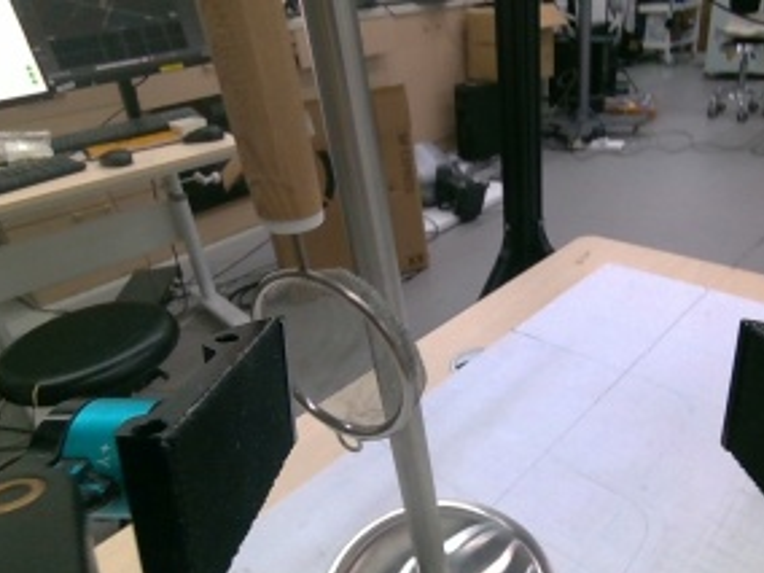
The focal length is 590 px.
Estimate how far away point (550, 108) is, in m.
3.567
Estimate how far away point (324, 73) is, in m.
0.204
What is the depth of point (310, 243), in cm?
196.7
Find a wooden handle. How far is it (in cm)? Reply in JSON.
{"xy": [248, 33], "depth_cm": 14.5}
